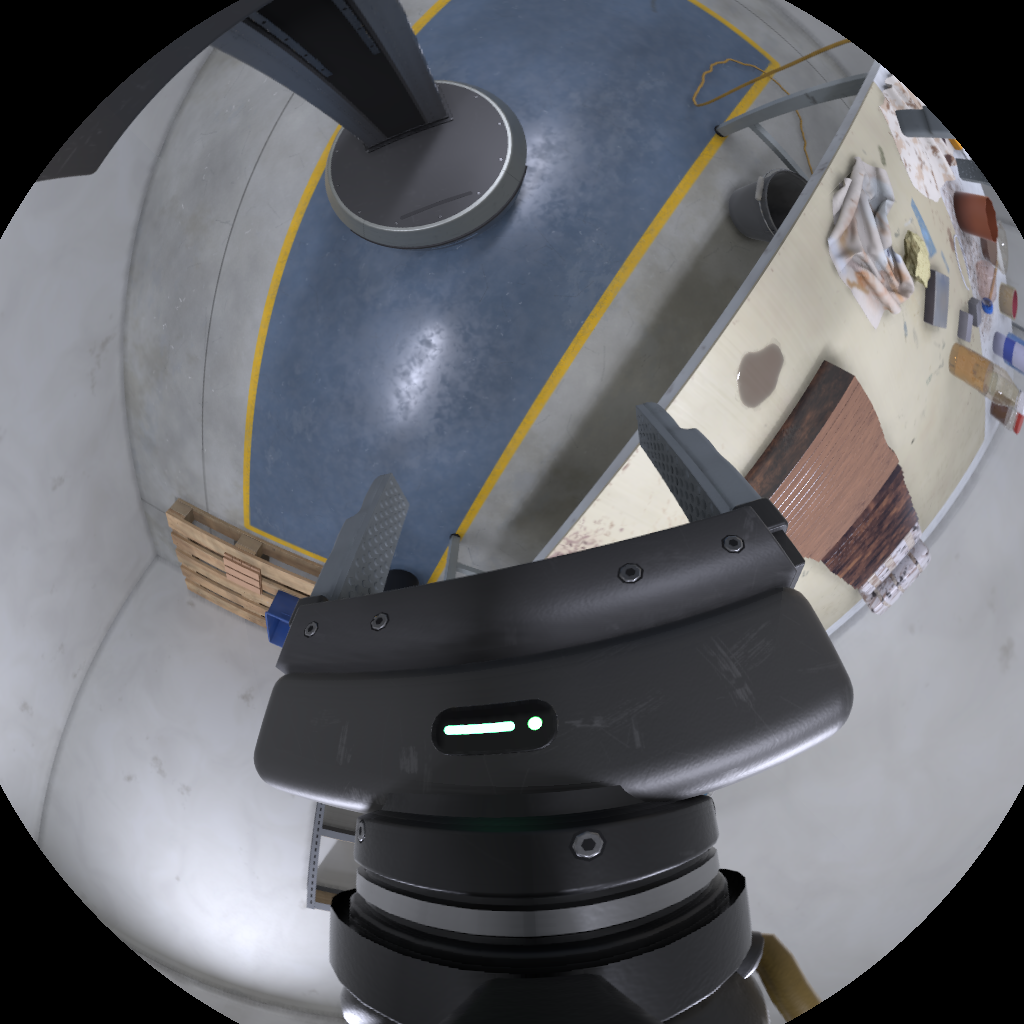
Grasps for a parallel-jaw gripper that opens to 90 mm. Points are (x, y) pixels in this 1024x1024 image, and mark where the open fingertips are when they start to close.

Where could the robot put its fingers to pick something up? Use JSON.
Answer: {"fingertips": [[839, 171], [846, 233]]}

